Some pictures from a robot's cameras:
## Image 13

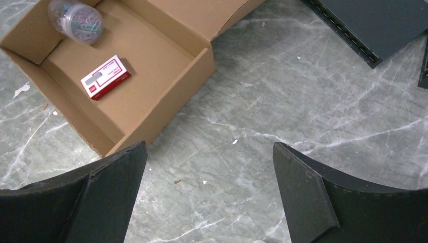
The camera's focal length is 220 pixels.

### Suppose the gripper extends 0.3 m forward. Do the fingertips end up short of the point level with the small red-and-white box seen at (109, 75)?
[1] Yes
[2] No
2

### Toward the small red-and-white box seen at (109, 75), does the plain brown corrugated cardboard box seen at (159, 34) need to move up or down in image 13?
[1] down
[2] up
1

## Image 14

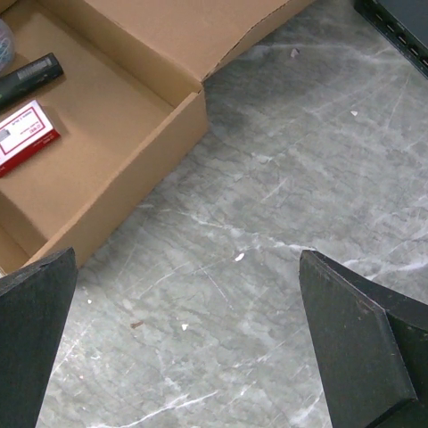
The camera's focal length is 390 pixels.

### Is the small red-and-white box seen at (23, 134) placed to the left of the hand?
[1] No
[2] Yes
2

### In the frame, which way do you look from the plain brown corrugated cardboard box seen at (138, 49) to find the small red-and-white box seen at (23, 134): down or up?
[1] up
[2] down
2

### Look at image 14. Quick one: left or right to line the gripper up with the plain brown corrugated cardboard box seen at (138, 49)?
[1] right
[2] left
2

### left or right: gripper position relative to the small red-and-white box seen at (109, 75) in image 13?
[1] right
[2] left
1

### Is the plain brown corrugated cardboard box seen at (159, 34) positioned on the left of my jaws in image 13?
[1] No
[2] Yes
2

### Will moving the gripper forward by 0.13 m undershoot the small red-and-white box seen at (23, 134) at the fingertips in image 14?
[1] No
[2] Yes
2

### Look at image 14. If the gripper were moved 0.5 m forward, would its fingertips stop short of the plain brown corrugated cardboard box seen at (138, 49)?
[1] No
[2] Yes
1

